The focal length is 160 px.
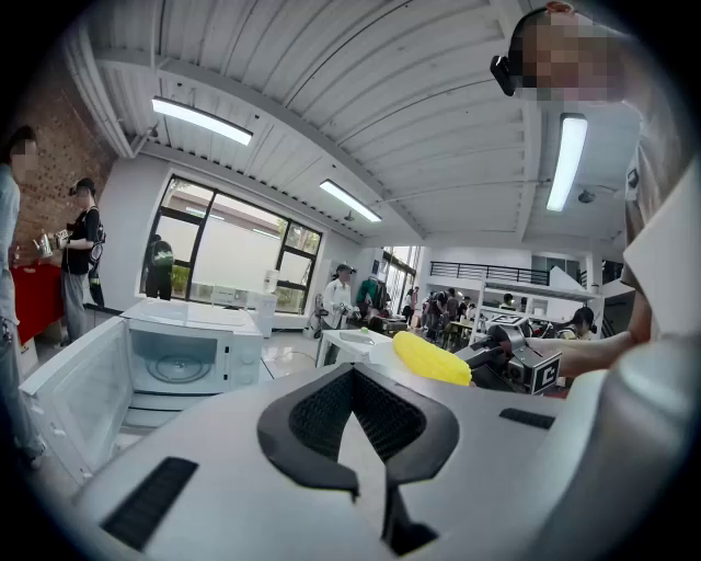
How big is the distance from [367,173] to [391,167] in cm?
35.2

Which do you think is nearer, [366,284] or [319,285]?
[319,285]

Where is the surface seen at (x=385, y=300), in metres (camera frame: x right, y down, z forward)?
(1.074, 0.557, 5.068)

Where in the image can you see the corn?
(429, 357)

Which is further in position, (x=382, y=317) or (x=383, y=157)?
(x=382, y=317)

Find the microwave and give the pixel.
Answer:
(180,355)

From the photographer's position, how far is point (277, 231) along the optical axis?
3498mm

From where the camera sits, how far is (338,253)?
14.325 feet

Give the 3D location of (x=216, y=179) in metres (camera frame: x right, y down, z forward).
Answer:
(-2.431, -1.888, 2.231)

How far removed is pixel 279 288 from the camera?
12.294 ft

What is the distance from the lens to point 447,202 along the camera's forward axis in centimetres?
222.3

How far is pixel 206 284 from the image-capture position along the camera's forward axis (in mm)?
2590

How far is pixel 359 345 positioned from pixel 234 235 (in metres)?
3.17

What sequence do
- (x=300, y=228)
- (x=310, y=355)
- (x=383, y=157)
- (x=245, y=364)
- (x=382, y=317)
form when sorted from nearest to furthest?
(x=245, y=364) < (x=383, y=157) < (x=310, y=355) < (x=300, y=228) < (x=382, y=317)

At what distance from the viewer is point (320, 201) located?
10.339 feet

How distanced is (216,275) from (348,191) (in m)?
2.94

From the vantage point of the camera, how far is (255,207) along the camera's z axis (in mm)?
3083

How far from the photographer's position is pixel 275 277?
298.1cm

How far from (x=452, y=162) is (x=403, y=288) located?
15.592 feet
